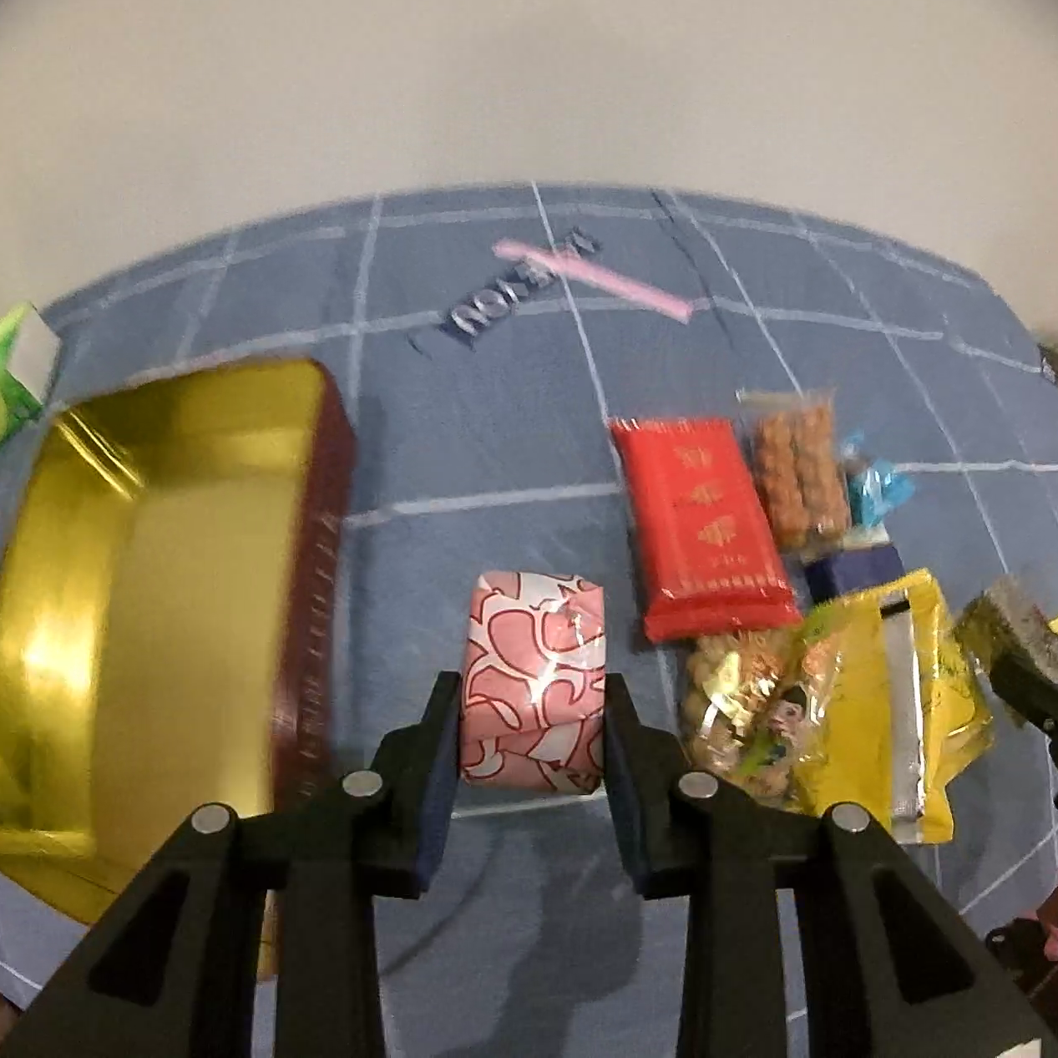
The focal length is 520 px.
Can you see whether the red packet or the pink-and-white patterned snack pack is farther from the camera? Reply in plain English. The red packet, it's more distant.
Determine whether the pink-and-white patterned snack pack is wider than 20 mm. Yes
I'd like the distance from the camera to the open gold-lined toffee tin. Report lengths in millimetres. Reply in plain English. It's roughly 194 mm from the lens.
